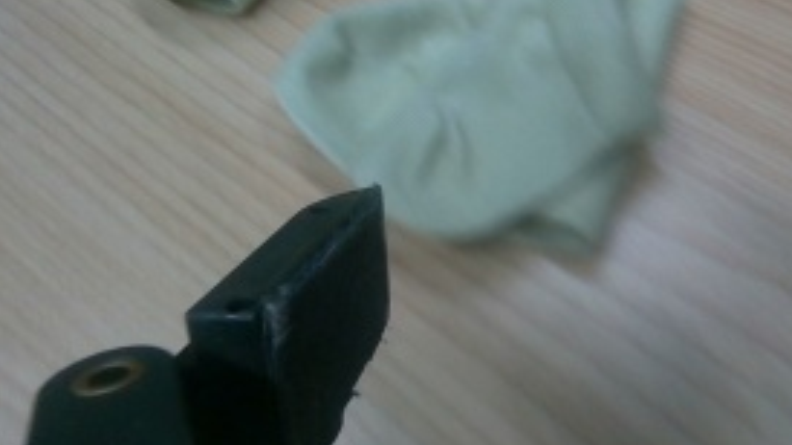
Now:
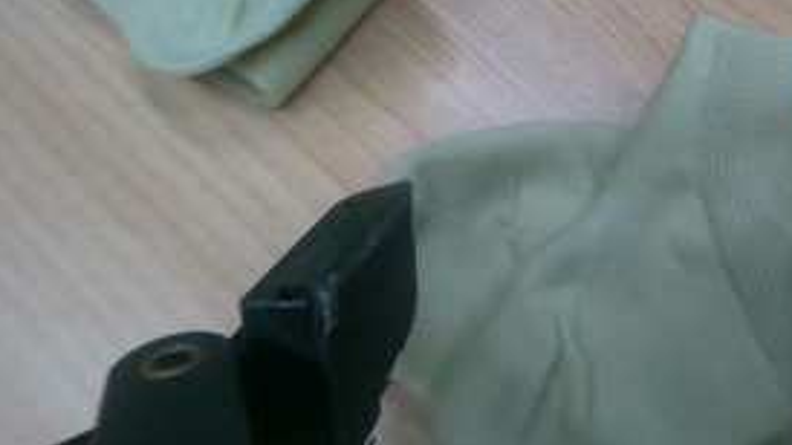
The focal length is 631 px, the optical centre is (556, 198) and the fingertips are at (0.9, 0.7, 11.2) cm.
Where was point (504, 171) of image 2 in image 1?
[407, 28]
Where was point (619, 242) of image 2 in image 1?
[488, 58]
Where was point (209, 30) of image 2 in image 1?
out of view
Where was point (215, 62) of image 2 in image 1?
out of view
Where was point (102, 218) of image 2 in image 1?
[112, 100]
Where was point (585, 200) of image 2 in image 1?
[465, 38]
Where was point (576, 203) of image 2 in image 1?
[459, 42]
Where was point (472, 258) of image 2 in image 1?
[386, 93]
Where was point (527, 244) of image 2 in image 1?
[426, 75]
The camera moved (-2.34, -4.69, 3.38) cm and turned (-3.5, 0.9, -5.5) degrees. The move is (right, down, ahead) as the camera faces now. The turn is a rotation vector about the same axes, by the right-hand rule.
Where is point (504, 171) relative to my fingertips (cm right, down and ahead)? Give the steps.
Match in image 1: (407, 28)
Lens distortion: small
With the camera's turn undone = (407, 28) rotated by (3.5, -0.9, 5.5) degrees = (413, -29)
Disparity in y = -29 - 171 = -200 px
Pixels from centre = -29 - 198 = -227 px
Depth = (focal length × move down - pixels from centre × move ahead) / disparity = (631 × (-4.69) - (-227) × 3.38) / (-200) = (-2959.39 - (-767.26)) / (-200) = -2192.13 / (-200) = 11.0 cm
Right of the camera = (x - centre x) × depth / focal length = (504 - 556) × 11.0 / 631 = -0.9 cm
Down from the camera = (y - centre y) × depth / focal length = (171 - 198) × 11.0 / 631 = -0.5 cm
From the fingertips = (right, down, depth) - fingertips = (-0.9, -0.5, 11.0) - (0.9, 0.7, 11.2) = (-1.8, -1.2, -0.2) cm
Between the fingers? maybe
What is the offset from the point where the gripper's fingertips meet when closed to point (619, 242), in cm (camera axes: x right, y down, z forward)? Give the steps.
Match in image 1: (488, 58)
Lens distortion: small
With the camera's turn undone = (488, 58) rotated by (3.5, -0.9, 5.5) degrees = (493, 10)
Disparity in y = 10 - 242 = -232 px
Pixels from centre = 10 - 198 = -188 px
Depth = (focal length × move down - pixels from centre × move ahead) / disparity = (631 × (-4.69) - (-188) × 3.38) / (-232) = (-2959.39 - (-635.44)) / (-232) = -2323.95 / (-232) = 10.0 cm
Right of the camera = (x - centre x) × depth / focal length = (619 - 556) × 10.0 / 631 = 1.0 cm
Down from the camera = (y - centre y) × depth / focal length = (242 - 198) × 10.0 / 631 = 0.7 cm
From the fingertips = (right, down, depth) - fingertips = (1.0, 0.7, 10.0) - (0.9, 0.7, 11.2) = (0.1, 0.0, -1.2) cm
Between the fingers? yes
